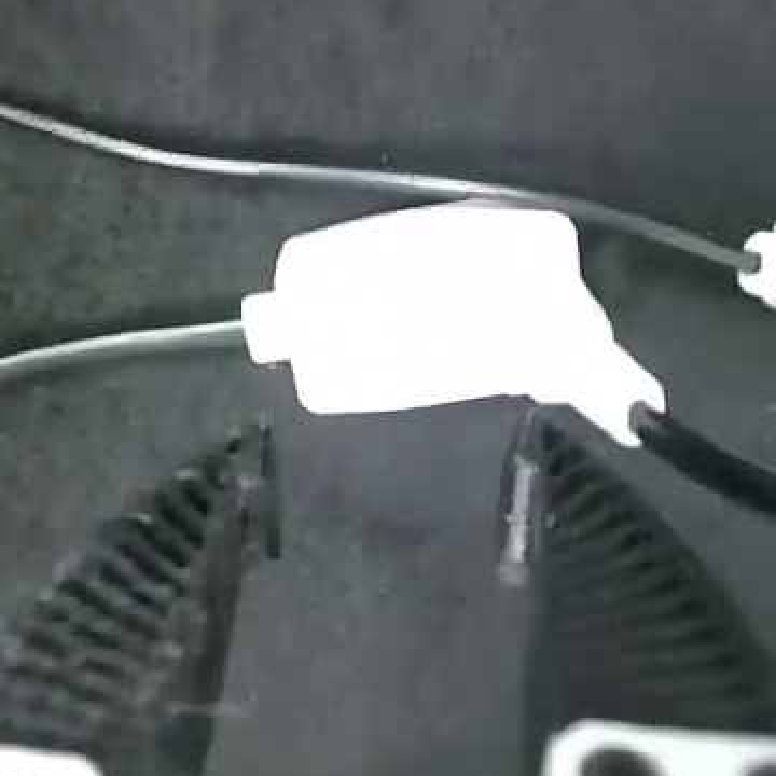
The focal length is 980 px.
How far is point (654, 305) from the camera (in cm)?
17.7
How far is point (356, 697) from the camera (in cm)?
21.0
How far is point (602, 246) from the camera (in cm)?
17.4
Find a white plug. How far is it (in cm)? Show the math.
Pixel: (460, 300)
Edge pixels: (448, 402), (468, 203)
Size in pixels = √((468 - 448)² + (402 - 203)²) = 200 px
Physical size ≈ 3.4 cm
Depth = focal length · physical size / size in pixels = 980 · 3.4 / 200 = 16.7 cm
